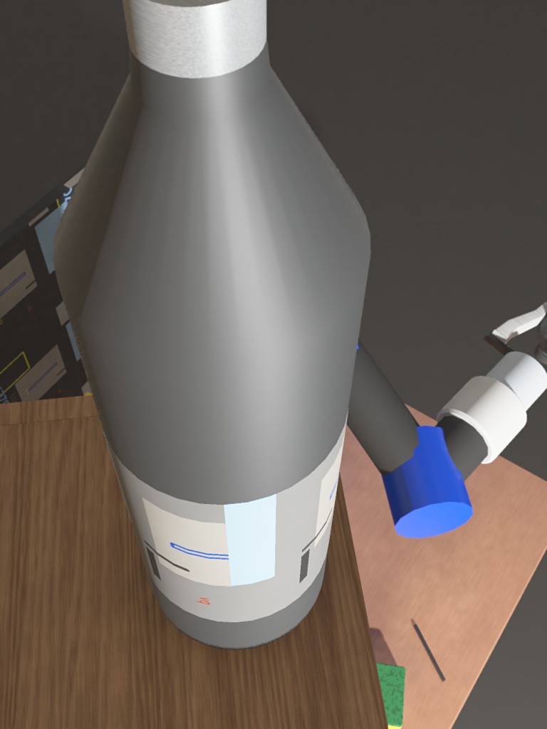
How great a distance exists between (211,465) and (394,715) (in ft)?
2.59

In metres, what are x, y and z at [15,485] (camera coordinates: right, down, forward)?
(-0.137, 0.064, 0.448)

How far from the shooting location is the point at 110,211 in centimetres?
20.1

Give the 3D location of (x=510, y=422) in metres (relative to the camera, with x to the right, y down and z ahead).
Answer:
(0.242, 0.059, 0.862)

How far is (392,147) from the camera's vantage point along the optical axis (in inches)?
110.78

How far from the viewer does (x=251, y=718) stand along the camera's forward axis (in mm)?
381

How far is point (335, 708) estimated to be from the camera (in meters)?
0.38

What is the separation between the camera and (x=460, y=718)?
1.77 m

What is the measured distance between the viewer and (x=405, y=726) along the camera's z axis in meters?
0.96

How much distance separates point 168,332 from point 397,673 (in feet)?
2.81

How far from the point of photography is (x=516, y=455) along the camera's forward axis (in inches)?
84.04

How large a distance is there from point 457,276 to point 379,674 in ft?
5.55

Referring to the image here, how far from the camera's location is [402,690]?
953 mm

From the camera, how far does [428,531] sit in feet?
2.77

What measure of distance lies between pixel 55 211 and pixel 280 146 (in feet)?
3.62

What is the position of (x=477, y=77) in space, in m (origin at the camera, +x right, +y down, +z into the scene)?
(0.736, -1.037, 3.038)

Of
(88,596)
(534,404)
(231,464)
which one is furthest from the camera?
(534,404)

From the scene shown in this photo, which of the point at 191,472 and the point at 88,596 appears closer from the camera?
the point at 191,472

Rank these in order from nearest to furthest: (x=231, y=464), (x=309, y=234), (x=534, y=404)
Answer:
(x=309, y=234), (x=231, y=464), (x=534, y=404)

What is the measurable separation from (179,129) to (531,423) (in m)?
2.13

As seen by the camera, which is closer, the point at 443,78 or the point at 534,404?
the point at 534,404

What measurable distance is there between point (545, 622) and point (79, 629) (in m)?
1.70
